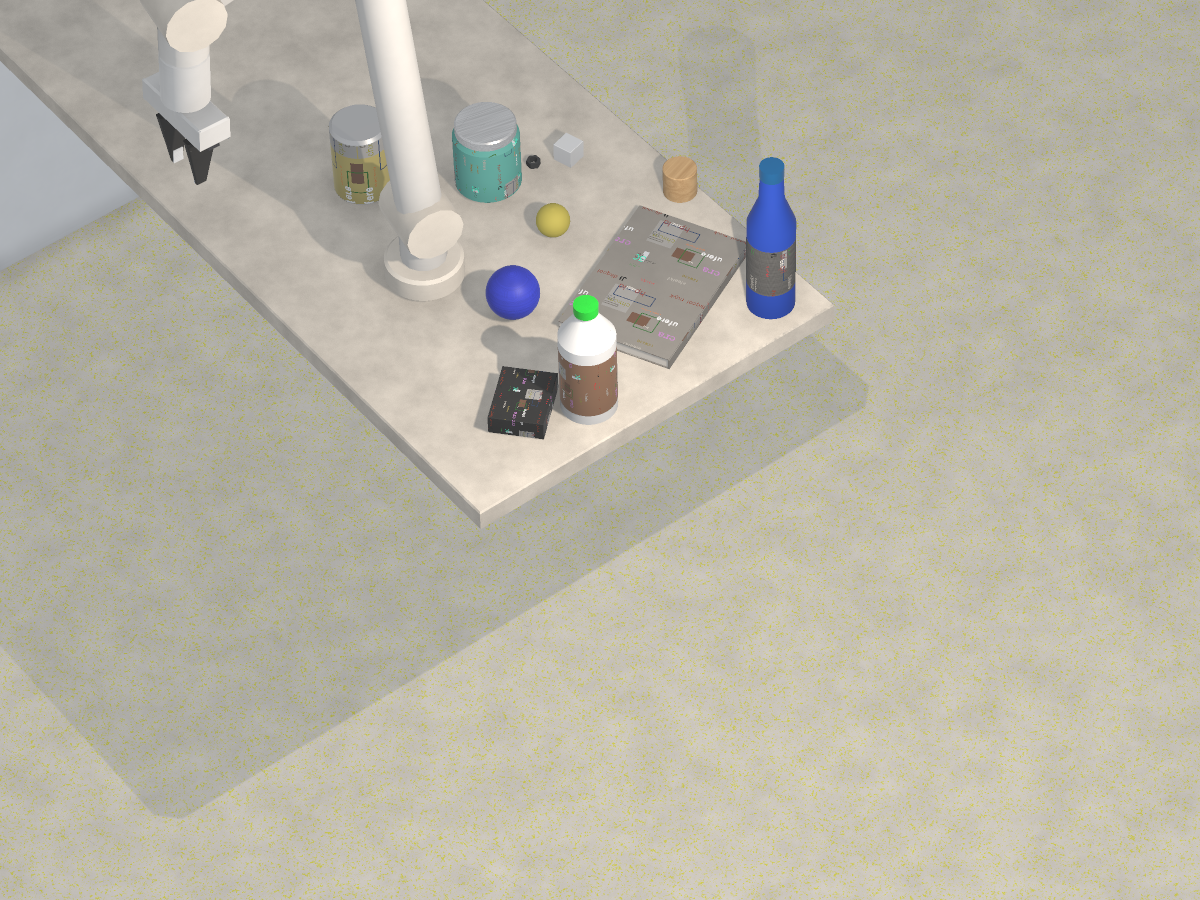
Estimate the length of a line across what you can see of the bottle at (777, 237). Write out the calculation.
Actual span ≈ 5.9 cm
Edge pixels: (746, 237), (795, 237)
Apparent span = 795 - 746 = 49 px
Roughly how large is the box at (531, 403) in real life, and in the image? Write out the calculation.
Actual span ≈ 7.2 cm
Edge pixels: (493, 398), (552, 406)
Apparent span = sqrt((552 - 493)^2 + (406 - 398)^2) = 60 px
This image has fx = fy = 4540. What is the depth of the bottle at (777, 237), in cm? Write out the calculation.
Depth = focal length * actual span / apparent span = 4540 * 5.9 / 49 = 546.7 cm
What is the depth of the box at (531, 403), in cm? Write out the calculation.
Depth = focal length * actual span / apparent span = 4540 * 7.2 / 60 = 544.8 cm
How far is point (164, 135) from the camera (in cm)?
525.4
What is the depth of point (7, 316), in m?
6.505
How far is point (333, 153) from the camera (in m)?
5.640
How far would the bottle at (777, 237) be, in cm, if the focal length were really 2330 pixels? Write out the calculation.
Depth = focal length * actual span / apparent span = 2330 * 5.9 / 49 = 280.6 cm
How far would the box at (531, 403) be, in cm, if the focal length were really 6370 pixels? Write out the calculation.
Depth = focal length * actual span / apparent span = 6370 * 7.2 / 60 = 764.4 cm
